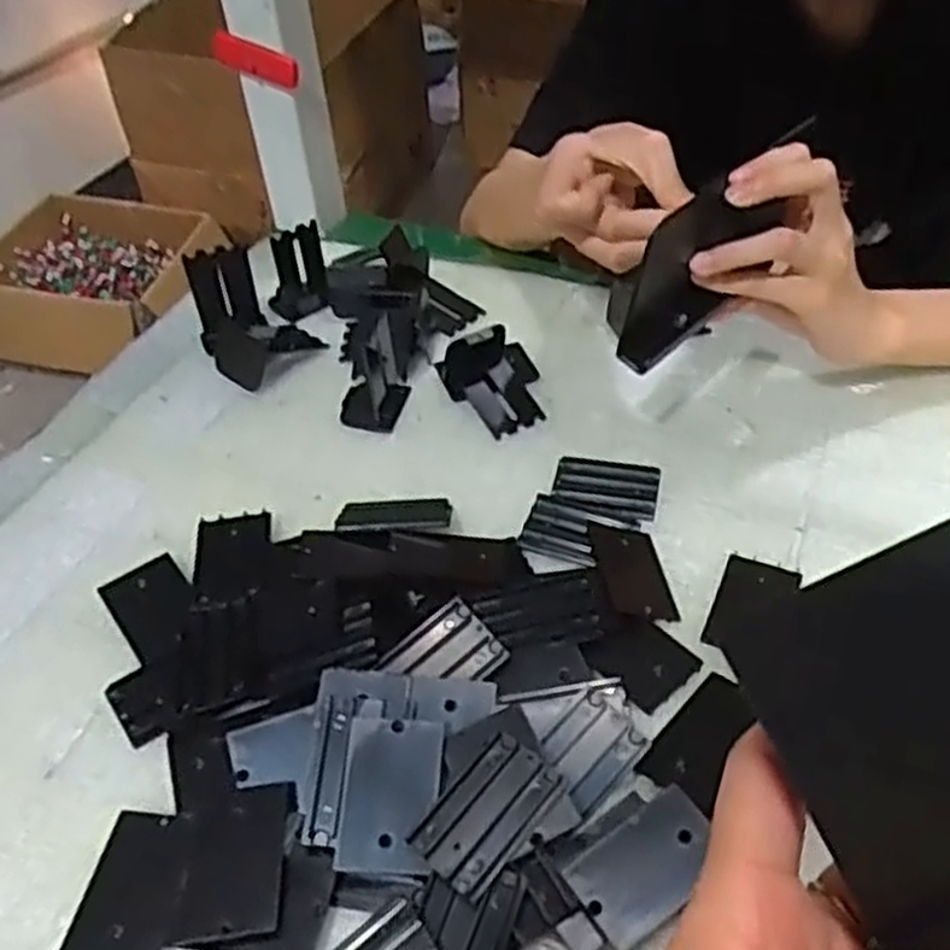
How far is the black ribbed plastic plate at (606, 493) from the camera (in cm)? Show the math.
Edge pixels: (553, 481), (658, 496)
Physical size: about 5.6 cm
Size in the image = sqrt((658 - 553)^2 + (496 - 481)^2) = 106 px
Focal length: about 950 px
Depth = focal length * physical size / size in the image = 950 * 5.6 / 106 = 50.2 cm
